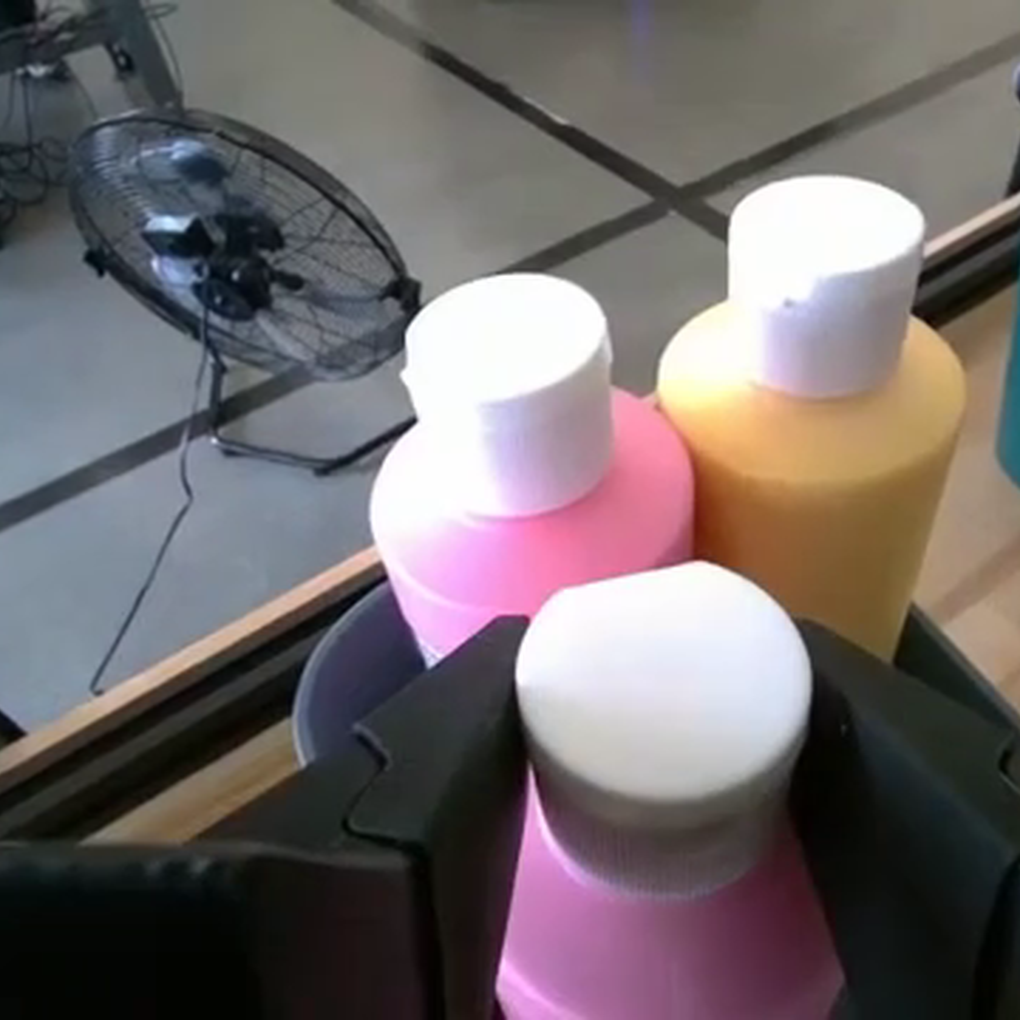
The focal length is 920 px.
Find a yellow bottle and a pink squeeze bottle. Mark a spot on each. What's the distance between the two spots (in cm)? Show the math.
Yellow bottle: at (811, 383), depth ≈ 13.6 cm
Pink squeeze bottle: at (528, 505), depth ≈ 12.1 cm
Difference in the image plane ≈ 4.5 cm
Depth difference = 13.6 - 12.1 = 1.5 cm
Distance = √(difference in the image plane² + depth difference²) = √(4.5² + 1.5²) = 4.7 cm
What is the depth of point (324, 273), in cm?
141.2
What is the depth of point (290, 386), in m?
1.76
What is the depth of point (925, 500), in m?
0.15
